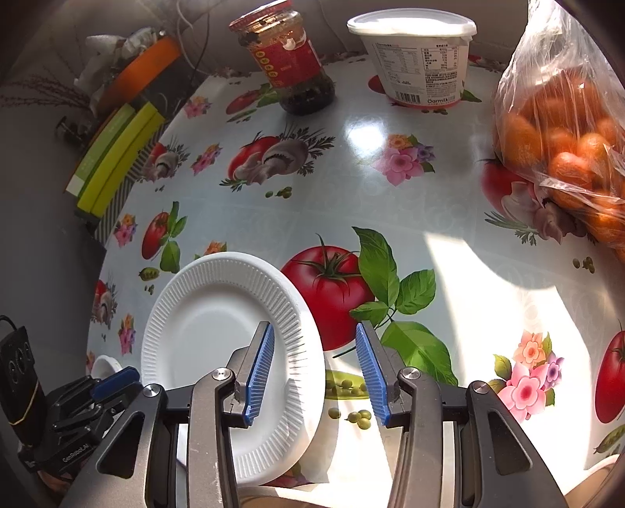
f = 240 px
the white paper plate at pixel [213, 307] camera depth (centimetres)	17.7
